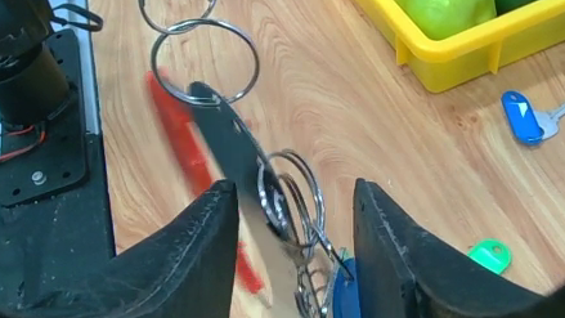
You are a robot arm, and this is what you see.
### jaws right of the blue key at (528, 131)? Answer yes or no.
no

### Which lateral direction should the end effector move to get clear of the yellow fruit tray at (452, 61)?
left

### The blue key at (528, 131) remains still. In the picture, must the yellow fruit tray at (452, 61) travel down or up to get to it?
down

